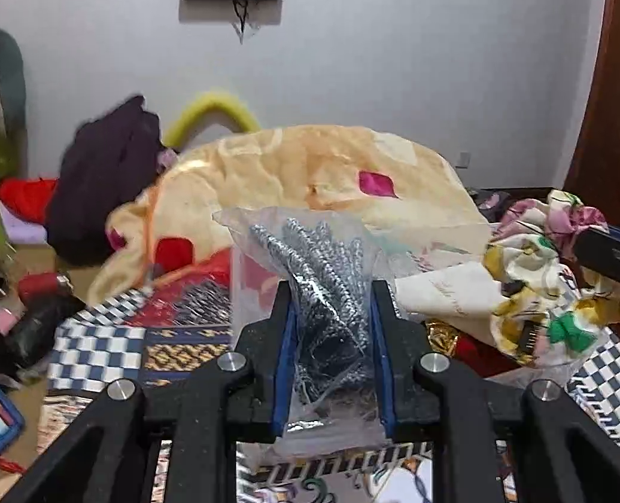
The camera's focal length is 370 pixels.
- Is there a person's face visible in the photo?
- No, there is no face in view.
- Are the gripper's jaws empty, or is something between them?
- A clear plastic packet with silvery twisted strands inside is between the jaws.
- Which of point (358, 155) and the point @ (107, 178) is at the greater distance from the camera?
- Point (358, 155).
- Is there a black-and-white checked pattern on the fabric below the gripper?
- Yes, there is.
